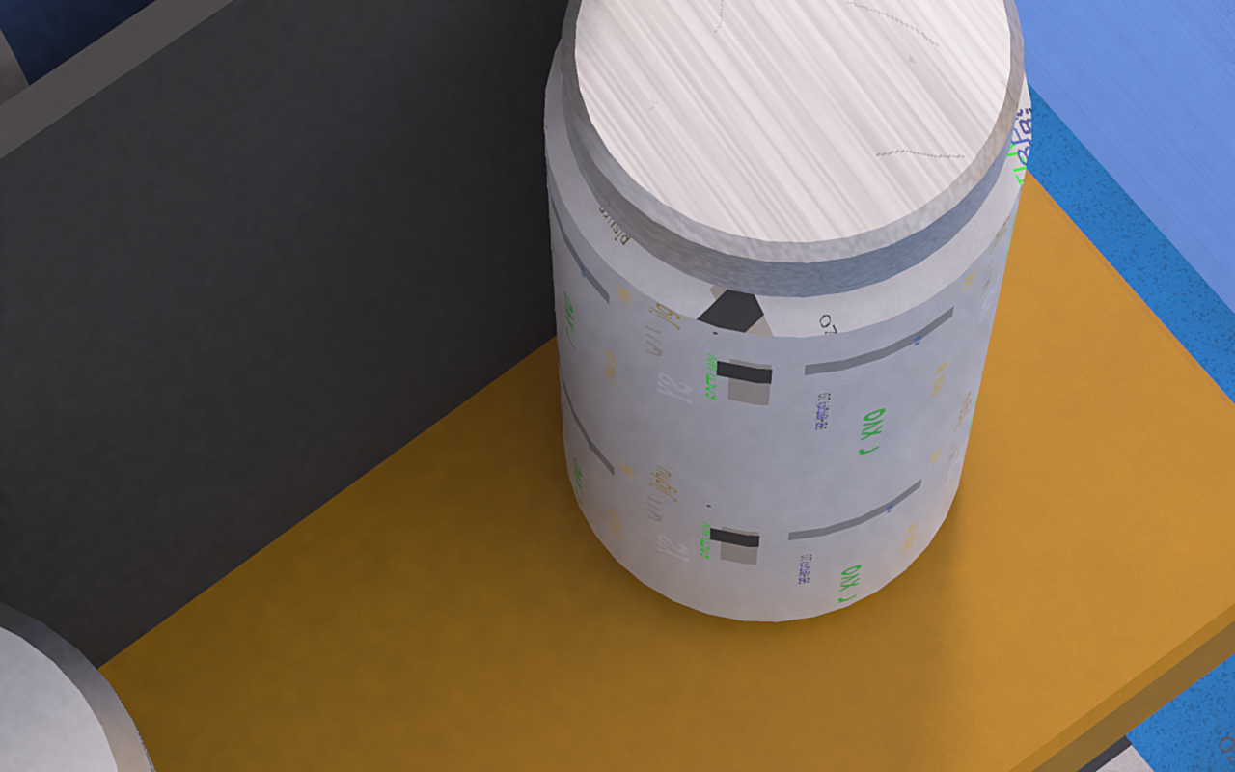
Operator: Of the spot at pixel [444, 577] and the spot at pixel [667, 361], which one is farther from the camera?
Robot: The spot at pixel [444, 577].
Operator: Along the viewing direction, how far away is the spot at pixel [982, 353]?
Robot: 54.0 cm.
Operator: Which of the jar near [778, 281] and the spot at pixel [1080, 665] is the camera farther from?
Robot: The spot at pixel [1080, 665].
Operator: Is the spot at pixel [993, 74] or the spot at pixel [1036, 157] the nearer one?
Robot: The spot at pixel [993, 74].
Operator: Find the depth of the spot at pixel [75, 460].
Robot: 52.6 cm.
